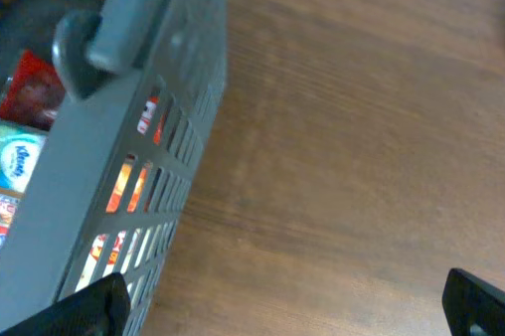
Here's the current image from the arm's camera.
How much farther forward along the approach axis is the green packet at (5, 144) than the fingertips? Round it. 13 cm
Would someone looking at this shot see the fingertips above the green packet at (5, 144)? No
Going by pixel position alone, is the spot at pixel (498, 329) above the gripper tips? No
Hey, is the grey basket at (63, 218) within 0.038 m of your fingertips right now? No
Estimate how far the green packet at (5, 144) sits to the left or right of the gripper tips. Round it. 19 cm left
